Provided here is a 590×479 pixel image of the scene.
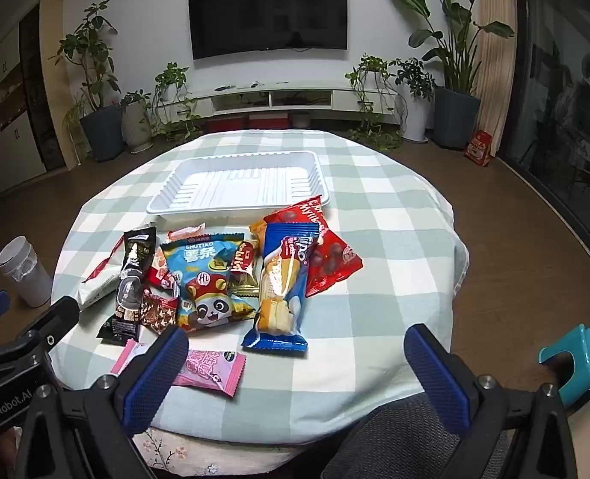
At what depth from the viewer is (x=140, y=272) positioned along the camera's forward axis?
26.2 cm

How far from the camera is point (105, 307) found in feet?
0.836

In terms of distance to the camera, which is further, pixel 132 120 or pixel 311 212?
pixel 132 120

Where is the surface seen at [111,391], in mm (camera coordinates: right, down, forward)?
(-55, 44, 53)

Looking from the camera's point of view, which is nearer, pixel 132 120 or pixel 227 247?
pixel 227 247

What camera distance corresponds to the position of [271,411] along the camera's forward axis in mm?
176

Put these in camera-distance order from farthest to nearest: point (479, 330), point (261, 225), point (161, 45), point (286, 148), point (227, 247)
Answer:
point (161, 45)
point (479, 330)
point (286, 148)
point (261, 225)
point (227, 247)

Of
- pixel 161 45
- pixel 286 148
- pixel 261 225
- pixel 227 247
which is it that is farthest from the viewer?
pixel 161 45

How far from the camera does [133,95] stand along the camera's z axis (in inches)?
69.85

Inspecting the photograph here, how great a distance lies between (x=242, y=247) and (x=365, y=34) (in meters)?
2.391

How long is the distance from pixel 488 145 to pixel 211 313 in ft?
7.795

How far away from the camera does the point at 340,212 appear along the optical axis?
0.386 metres

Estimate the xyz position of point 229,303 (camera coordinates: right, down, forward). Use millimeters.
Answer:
(-59, 58, 229)

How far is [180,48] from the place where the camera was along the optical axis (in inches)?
68.91

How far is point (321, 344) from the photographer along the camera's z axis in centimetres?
22.7

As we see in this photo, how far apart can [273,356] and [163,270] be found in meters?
0.163

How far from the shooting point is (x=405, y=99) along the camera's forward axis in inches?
72.09

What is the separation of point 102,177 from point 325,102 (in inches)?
79.73

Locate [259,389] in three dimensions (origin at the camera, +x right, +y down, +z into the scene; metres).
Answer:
(-0.029, 0.125, 0.192)

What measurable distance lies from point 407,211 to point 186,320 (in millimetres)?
341

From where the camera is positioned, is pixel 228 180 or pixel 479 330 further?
pixel 479 330

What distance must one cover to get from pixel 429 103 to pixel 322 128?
99.0 cm

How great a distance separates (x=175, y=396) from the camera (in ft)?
0.590
